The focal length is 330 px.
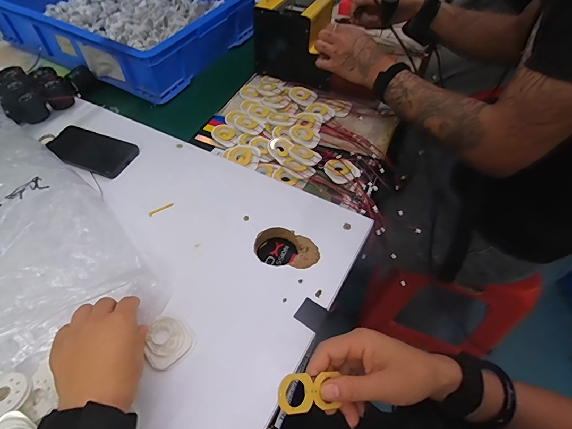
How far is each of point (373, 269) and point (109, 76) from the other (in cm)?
86.9

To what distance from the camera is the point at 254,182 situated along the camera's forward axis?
0.528m

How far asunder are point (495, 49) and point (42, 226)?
0.901 m

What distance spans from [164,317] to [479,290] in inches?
27.40

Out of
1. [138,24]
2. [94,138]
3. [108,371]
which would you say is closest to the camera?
[108,371]

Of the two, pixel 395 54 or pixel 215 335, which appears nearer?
pixel 215 335

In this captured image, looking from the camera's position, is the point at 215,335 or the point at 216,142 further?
the point at 216,142

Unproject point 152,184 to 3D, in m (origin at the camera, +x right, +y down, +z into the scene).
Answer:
(-0.219, -0.049, 0.525)

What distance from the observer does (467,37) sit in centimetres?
74.4

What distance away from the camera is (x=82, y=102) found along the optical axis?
26.47 inches

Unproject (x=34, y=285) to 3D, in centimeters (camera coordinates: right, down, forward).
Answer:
(-27.7, 7.8, 34.5)

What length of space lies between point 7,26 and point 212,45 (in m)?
0.555

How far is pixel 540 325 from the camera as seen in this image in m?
1.107

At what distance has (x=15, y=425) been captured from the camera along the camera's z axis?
292 mm

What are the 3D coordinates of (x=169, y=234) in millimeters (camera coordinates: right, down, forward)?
(-169, 30, 465)

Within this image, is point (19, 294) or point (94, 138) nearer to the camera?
point (19, 294)

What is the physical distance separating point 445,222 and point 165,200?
535 millimetres

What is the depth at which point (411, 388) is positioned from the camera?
0.300m

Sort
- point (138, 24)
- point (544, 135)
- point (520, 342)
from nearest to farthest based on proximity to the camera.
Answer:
point (544, 135), point (138, 24), point (520, 342)

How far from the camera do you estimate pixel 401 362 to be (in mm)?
309

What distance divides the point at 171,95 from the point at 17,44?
20.10 inches

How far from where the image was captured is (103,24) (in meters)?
0.902

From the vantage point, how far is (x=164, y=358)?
1.180 ft
